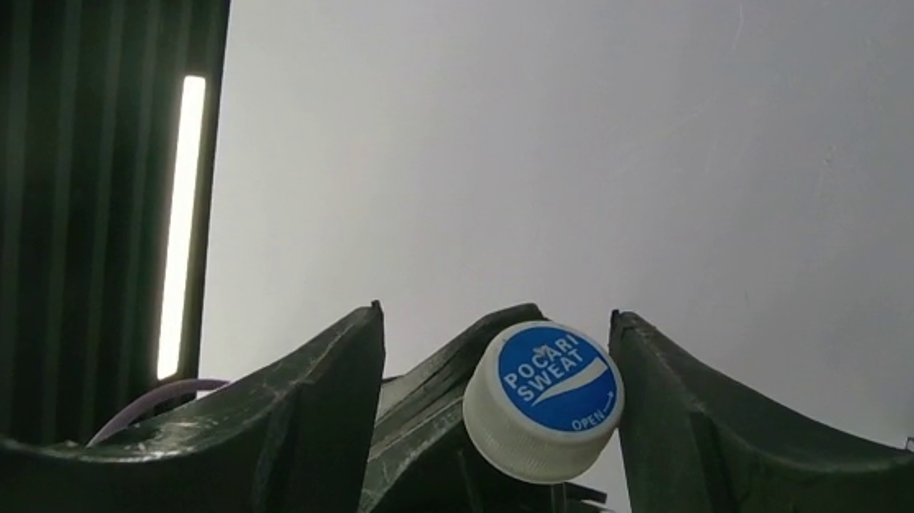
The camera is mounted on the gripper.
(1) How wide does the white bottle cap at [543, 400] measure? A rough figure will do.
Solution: roughly 0.03 m
